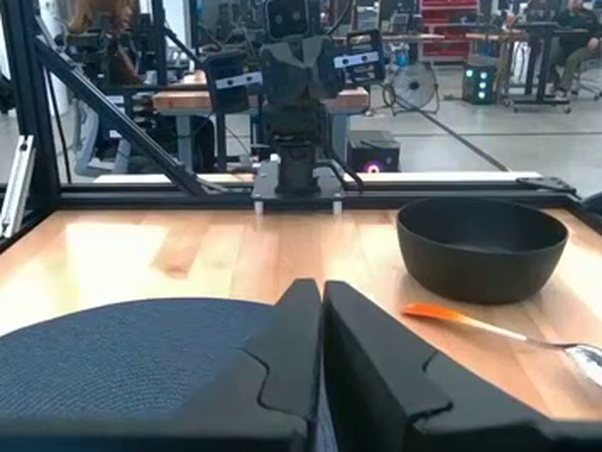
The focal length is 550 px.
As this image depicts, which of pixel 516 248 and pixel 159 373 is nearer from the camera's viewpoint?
pixel 159 373

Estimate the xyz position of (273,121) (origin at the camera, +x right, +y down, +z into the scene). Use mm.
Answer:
(-38, -138, 715)

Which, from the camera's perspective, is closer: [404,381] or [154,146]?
[404,381]

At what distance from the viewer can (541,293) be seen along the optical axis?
56.1cm

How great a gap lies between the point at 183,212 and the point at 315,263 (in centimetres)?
25.4

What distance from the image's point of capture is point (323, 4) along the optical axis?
64.1 centimetres

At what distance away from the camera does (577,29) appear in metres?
4.903

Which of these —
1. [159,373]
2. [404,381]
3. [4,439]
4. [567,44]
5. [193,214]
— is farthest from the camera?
[567,44]

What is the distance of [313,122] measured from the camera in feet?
2.385

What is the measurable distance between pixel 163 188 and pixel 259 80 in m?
0.301

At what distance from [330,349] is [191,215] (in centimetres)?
70.4

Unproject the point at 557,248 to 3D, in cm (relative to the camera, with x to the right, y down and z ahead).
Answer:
(23.8, 2.0, 52.4)

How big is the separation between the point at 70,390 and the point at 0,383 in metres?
0.059

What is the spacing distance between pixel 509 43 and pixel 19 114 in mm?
4980

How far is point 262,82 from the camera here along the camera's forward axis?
580 millimetres

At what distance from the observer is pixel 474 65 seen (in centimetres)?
500.1

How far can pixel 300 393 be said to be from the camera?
63 mm

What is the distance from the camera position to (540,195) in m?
0.815

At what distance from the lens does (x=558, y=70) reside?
16.604 feet

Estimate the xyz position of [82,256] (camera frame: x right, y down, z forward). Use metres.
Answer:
(-0.263, 0.036, 0.638)

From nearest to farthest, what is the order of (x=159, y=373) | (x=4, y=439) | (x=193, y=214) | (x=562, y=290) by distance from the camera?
(x=4, y=439), (x=159, y=373), (x=562, y=290), (x=193, y=214)

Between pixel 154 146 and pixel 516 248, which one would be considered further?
pixel 154 146

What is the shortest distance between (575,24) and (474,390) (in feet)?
18.630
